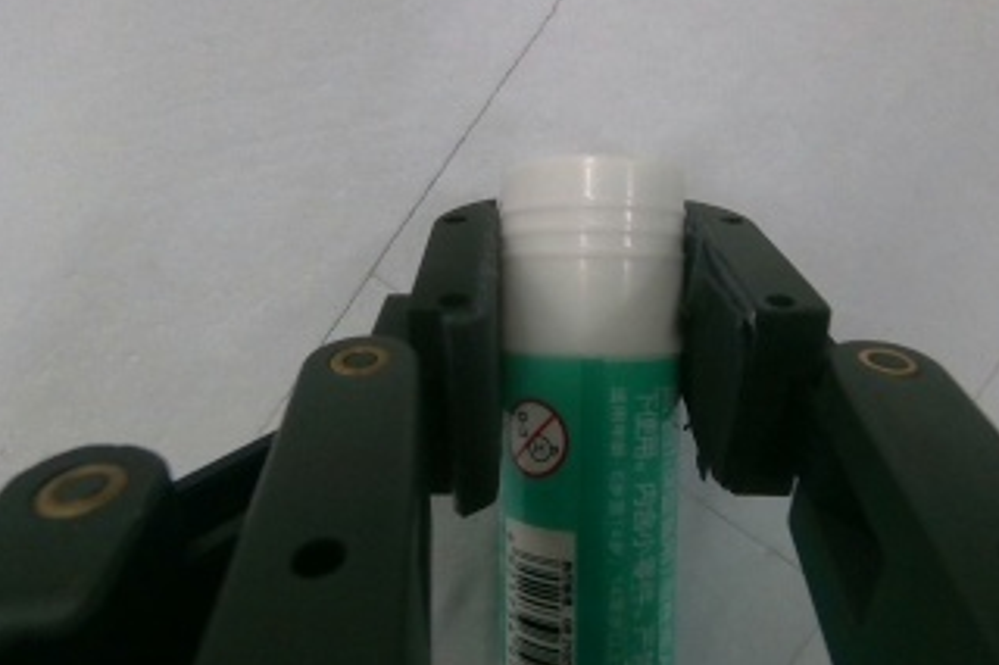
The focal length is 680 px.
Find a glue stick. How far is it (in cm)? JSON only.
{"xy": [588, 207], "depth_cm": 7.8}
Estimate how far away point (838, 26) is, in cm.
10.7
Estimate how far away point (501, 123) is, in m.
0.11
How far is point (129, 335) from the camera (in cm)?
10.7
